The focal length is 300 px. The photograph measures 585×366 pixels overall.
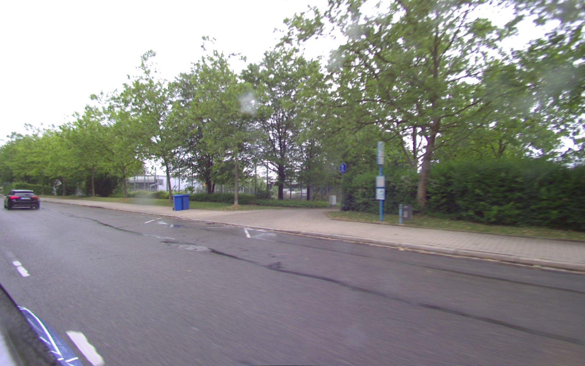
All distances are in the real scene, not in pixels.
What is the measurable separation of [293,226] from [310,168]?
15568mm

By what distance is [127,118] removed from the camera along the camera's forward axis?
31500 mm

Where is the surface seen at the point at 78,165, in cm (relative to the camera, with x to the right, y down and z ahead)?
(-2600, -194, 3770)

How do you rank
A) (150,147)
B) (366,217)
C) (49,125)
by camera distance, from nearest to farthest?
(366,217), (150,147), (49,125)

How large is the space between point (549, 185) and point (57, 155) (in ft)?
159

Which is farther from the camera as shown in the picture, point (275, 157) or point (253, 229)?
point (275, 157)

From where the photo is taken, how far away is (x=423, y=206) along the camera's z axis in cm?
1347

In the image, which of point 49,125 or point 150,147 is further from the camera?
point 49,125

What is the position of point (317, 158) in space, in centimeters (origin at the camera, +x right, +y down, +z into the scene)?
(248, -188, 2536)

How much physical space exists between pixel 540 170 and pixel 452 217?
3606 mm

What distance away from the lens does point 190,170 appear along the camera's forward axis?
107ft

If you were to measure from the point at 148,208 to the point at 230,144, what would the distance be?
8.93 metres

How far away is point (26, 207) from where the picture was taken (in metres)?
20.9

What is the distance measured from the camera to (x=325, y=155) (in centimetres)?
3230

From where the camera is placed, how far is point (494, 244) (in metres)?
8.35

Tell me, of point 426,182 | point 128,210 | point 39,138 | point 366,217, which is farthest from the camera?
point 39,138

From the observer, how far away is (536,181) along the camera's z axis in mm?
10319

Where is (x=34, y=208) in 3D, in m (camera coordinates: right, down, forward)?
(-17.76, 1.79, 21.34)

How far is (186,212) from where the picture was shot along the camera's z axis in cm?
2006

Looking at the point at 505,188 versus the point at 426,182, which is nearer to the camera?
the point at 505,188

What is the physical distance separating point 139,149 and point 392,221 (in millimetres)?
20707

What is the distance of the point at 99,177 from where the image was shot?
45162 millimetres

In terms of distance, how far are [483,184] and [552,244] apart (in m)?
3.53
